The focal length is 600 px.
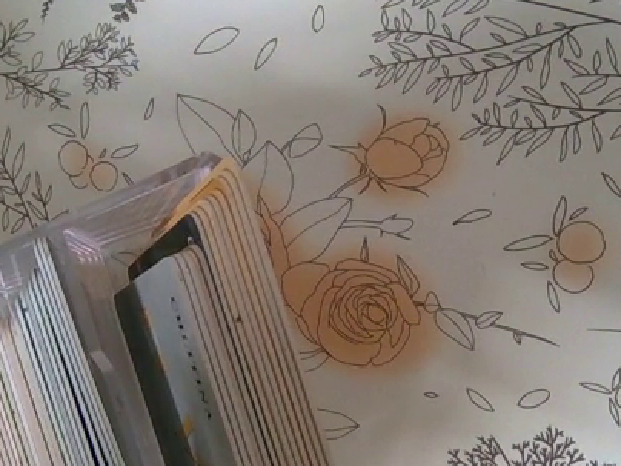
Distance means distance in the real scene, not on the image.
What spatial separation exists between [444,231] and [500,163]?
20 millimetres

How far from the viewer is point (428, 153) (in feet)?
0.479

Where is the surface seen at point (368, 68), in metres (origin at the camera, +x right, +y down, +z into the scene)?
(0.014, -0.039, 0.149)

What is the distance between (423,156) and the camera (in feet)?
0.480

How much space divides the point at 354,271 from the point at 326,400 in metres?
0.033

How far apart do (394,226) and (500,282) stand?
28 mm

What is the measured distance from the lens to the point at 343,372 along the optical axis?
14.9cm

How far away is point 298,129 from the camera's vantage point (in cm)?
15.2

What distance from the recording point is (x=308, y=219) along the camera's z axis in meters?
0.151

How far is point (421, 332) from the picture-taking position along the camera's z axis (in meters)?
0.146

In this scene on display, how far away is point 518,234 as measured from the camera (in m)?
0.142

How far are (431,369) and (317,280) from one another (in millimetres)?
35

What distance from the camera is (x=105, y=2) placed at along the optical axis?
161 millimetres

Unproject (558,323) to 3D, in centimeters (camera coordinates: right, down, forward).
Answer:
(5.7, 2.1, 14.0)

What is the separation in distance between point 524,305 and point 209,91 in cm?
9.4

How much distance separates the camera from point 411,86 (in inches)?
5.79

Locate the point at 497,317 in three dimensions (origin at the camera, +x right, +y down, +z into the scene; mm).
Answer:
(44, 20, 143)

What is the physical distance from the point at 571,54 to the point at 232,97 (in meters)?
0.080
